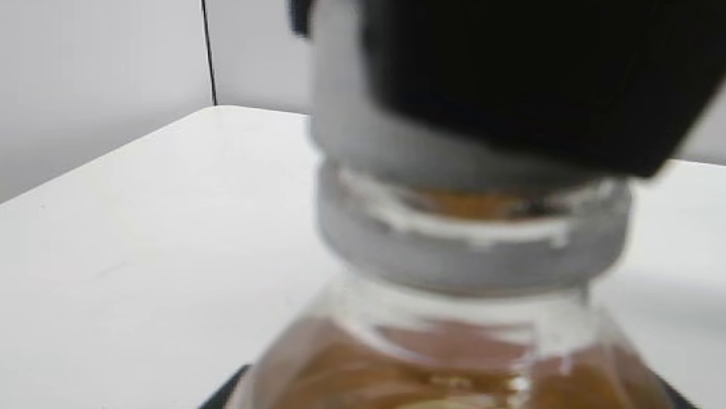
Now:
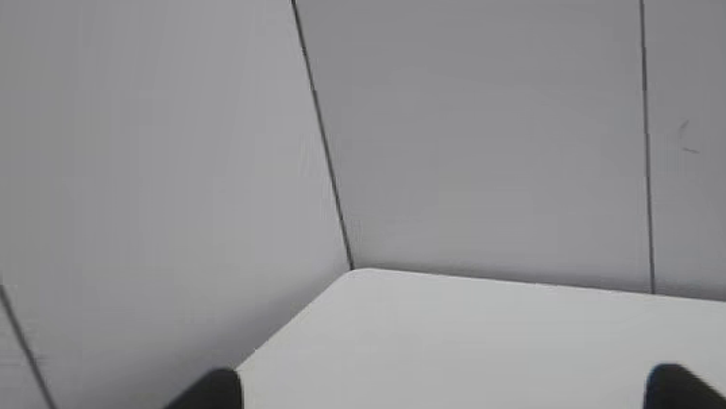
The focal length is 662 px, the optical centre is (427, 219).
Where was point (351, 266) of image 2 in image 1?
[214, 102]
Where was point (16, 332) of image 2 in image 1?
out of view
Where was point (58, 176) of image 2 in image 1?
out of view
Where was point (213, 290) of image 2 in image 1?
[26, 77]
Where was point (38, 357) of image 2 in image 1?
out of view
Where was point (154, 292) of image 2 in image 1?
out of view
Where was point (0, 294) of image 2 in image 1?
out of view
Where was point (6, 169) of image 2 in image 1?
out of view
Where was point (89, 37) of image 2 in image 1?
out of view
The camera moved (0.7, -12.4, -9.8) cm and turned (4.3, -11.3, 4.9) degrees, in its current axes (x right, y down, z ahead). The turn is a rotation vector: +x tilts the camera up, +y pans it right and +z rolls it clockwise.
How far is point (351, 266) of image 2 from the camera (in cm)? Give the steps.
Match in image 1: (214, 102)
Lens distortion: small
With the camera's turn undone = (214, 102) rotated by (-4.3, 11.3, -4.9) degrees = (346, 169)
Disparity in y = 169 − 266 = -97 px
Pixels from centre = 169 − 219 = -50 px
Depth = (focal length × move down − pixels from centre × move ahead) ÷ disparity = (662 × (-12.4) − (-50) × (-9.8)) ÷ (-97) = (-8208.8 − 490) ÷ (-97) = -8698.8 ÷ (-97) = 89.7 cm
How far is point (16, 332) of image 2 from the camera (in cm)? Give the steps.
Match in image 1: out of view, so can't triangulate
Estimated depth ≈ 53.0 cm
